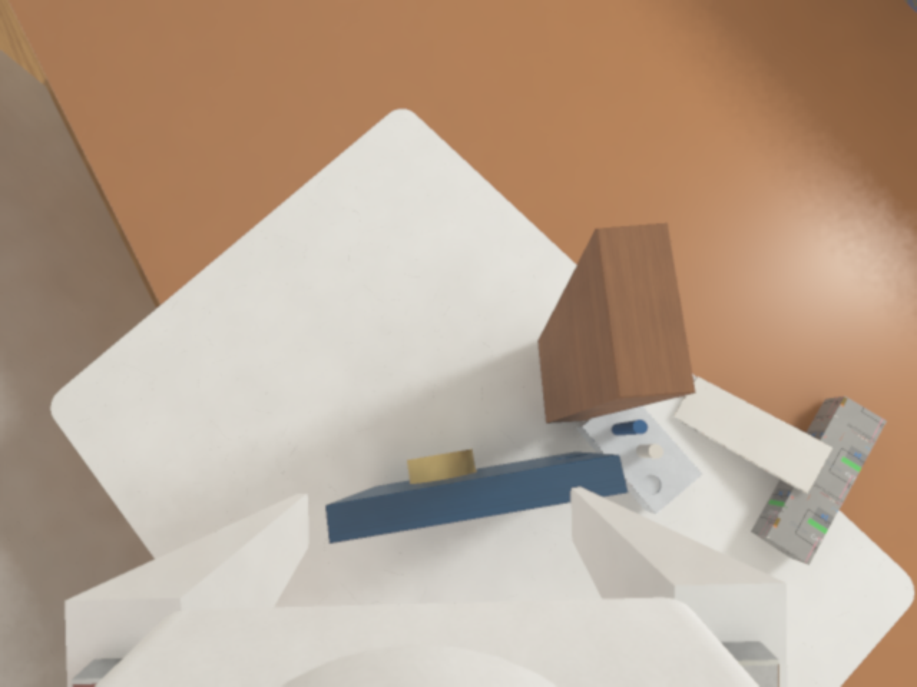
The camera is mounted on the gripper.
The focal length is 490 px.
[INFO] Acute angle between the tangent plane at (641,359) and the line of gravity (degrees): 90
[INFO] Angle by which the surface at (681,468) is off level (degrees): 0
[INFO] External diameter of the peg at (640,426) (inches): 0.4
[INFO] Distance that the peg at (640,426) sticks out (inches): 2.3
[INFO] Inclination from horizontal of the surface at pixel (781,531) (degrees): 0
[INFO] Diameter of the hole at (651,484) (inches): 0.6
